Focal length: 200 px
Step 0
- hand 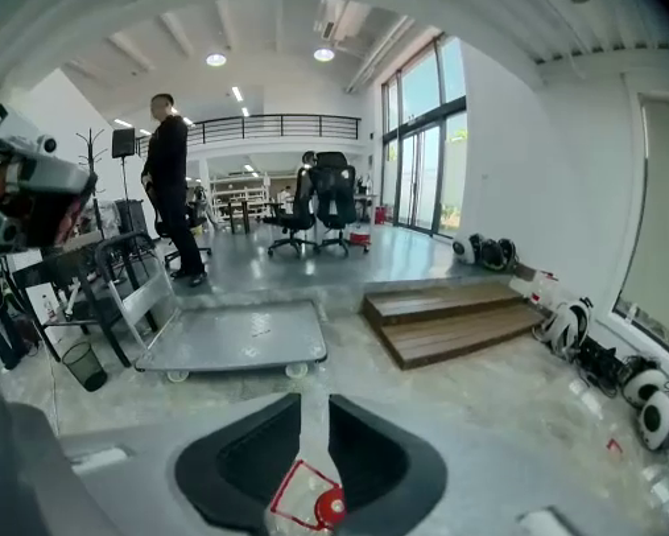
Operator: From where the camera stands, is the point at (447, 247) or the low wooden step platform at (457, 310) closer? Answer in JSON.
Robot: {"answer": "low wooden step platform at (457, 310)"}
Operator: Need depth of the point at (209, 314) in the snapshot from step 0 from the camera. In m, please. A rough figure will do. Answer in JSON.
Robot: {"answer_m": 1.3}
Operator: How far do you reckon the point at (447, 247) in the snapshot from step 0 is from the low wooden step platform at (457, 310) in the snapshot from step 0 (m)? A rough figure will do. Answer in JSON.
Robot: {"answer_m": 2.0}
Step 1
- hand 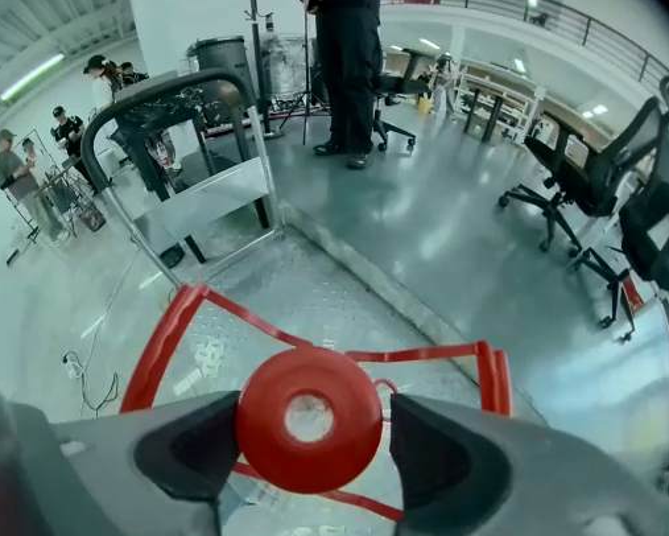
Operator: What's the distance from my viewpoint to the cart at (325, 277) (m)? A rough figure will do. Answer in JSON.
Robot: {"answer_m": 0.7}
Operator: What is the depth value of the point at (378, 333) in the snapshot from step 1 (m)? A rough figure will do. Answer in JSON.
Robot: {"answer_m": 0.6}
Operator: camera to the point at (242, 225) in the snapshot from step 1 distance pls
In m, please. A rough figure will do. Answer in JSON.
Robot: {"answer_m": 1.2}
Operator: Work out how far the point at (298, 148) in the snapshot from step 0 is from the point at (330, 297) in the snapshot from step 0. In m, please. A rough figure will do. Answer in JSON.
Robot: {"answer_m": 5.8}
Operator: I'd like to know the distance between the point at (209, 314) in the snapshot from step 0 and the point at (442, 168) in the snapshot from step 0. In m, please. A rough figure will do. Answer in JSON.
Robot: {"answer_m": 4.5}
